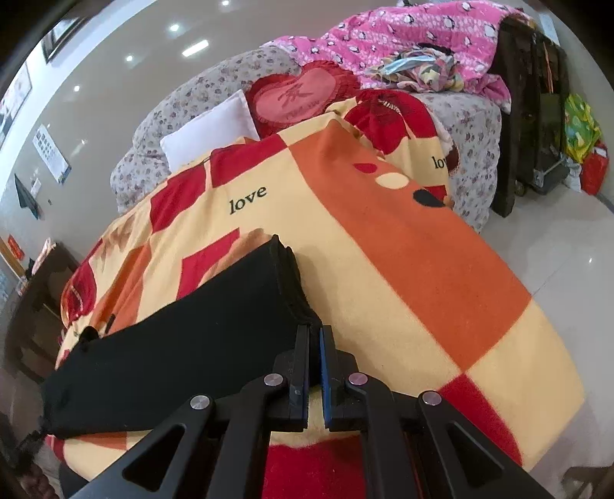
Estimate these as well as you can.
Q: What is the depth value of pixel x=461, y=328 in inches? Reply in plain English.
A: 3.9 inches.
Q: How far from the camera would you say pixel x=266, y=172 is in inches? Reply in plain English.
A: Roughly 11.8 inches.
Q: which of pixel x=492, y=233 and pixel x=282, y=163 does the camera see from farther away
Reply in plain English.
A: Looks like pixel x=492, y=233.
Q: Is pixel x=131, y=182 more than 20 inches from where the picture was taken? Yes or no?
A: Yes.
